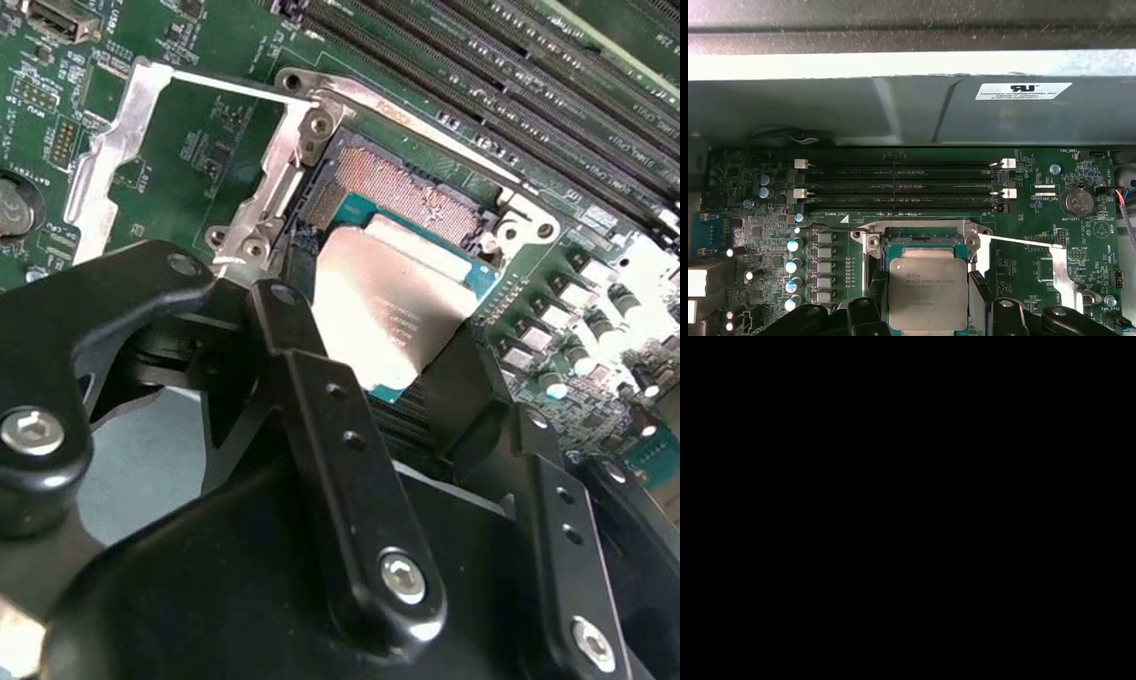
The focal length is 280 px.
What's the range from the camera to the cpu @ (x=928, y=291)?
14.6 cm
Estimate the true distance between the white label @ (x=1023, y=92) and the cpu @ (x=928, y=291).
10.8 cm
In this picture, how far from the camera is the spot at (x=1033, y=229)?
20.1 cm
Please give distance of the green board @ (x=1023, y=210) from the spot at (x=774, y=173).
18.7 cm
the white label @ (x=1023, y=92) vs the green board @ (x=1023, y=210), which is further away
the green board
